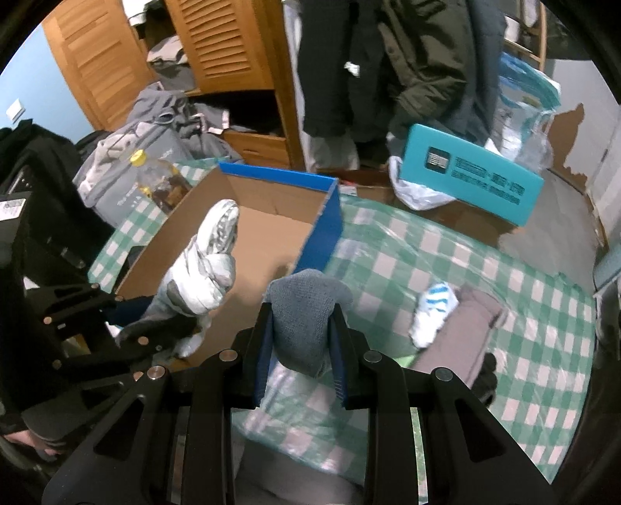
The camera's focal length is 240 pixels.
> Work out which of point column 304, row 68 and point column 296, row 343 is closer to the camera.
Point column 296, row 343.
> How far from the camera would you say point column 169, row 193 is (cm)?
About 38.4 centimetres.
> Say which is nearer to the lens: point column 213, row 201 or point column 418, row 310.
Point column 418, row 310.
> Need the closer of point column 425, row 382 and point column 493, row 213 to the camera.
Point column 425, row 382.
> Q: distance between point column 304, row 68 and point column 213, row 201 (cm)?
About 40.2 centimetres.
